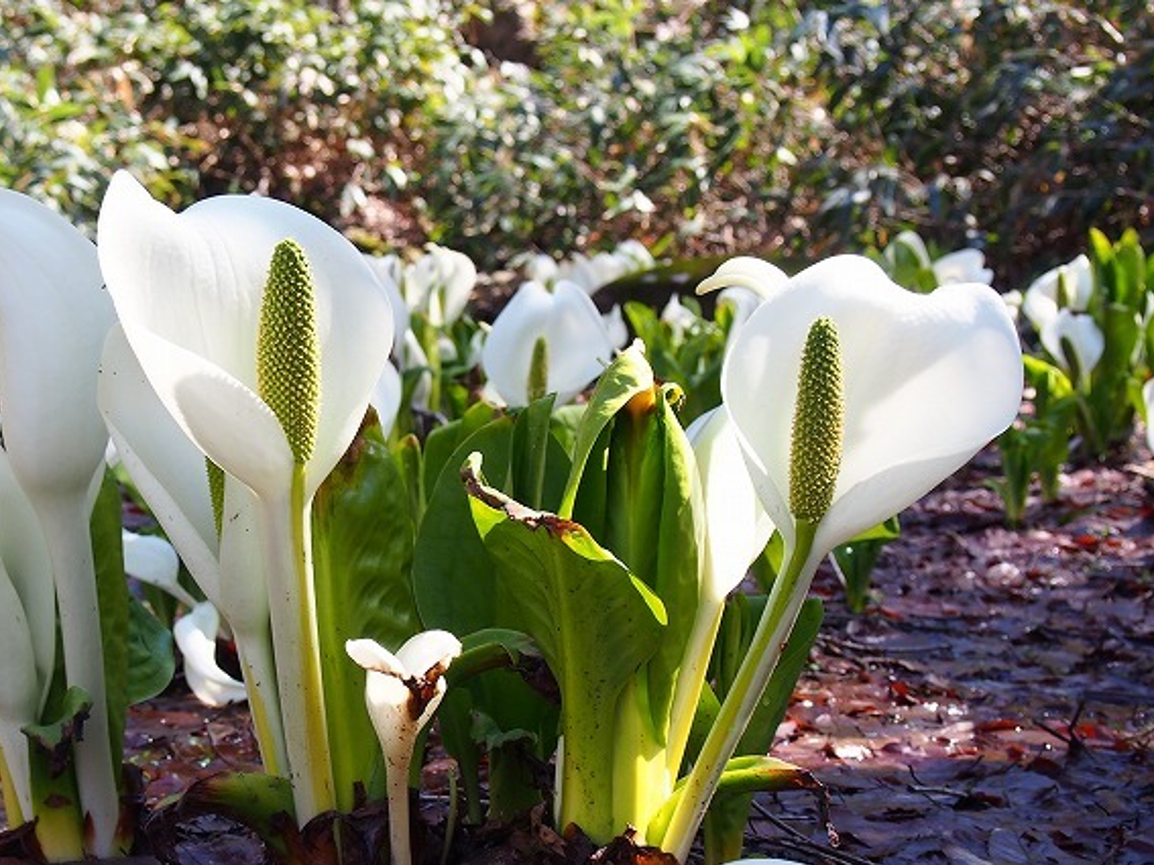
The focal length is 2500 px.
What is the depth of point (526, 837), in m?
0.915
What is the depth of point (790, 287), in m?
0.817
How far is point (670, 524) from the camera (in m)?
0.869
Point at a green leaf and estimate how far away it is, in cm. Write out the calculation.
Position in the image: (574, 638)
Edge pixels: (473, 458), (623, 825)
Size in pixels = √((623 - 473)² + (825 - 458)²) = 396 px
Real size ≈ 13.5 cm
Depth = focal length × real size / size in pixels = 2500 × 13.5 / 396 = 85.2 cm
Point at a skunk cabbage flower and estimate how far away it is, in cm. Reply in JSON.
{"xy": [43, 414], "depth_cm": 88.5}
